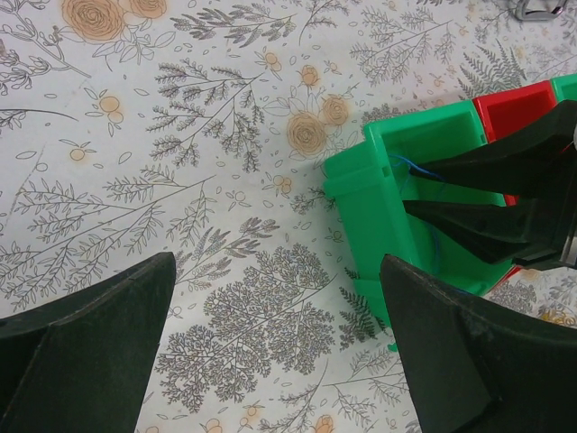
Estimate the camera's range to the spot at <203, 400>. 25.3 cm.
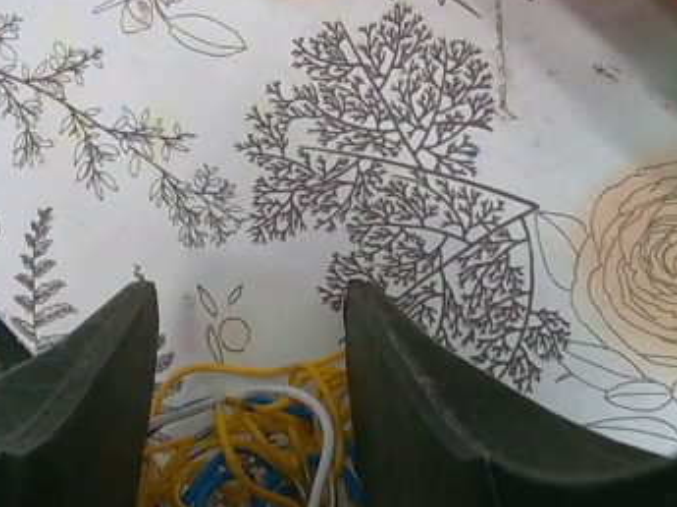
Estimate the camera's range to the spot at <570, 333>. 15.2 cm.
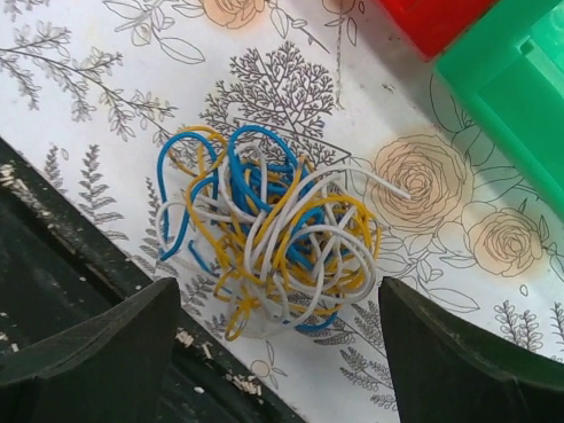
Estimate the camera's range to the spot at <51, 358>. 8.0 cm.
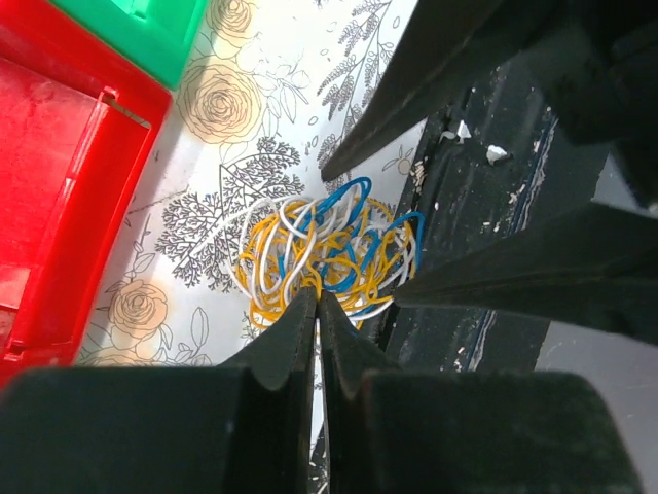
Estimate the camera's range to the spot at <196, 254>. 19.8 cm.
